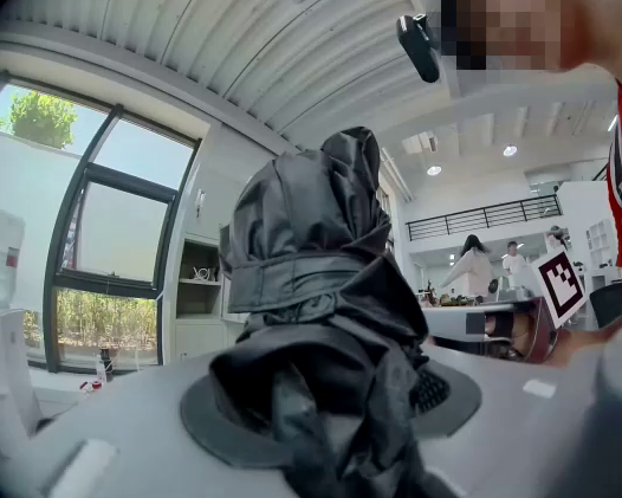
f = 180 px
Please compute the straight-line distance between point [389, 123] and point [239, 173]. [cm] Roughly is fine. 173 cm.
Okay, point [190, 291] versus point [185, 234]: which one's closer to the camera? Point [185, 234].
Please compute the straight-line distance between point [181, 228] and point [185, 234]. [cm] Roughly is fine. 4 cm.
